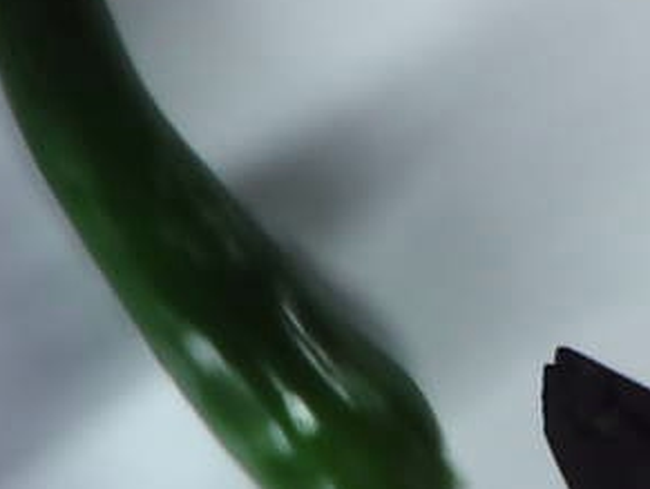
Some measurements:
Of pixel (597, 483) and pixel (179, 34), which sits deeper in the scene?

Pixel (179, 34).

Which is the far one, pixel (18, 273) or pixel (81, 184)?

Pixel (18, 273).

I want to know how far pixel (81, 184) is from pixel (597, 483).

Roughly 89 mm.

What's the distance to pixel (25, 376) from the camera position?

Roughly 192 mm.

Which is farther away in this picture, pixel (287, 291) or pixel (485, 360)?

Pixel (485, 360).

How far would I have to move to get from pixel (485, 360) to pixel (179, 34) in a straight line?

Roughly 90 mm.

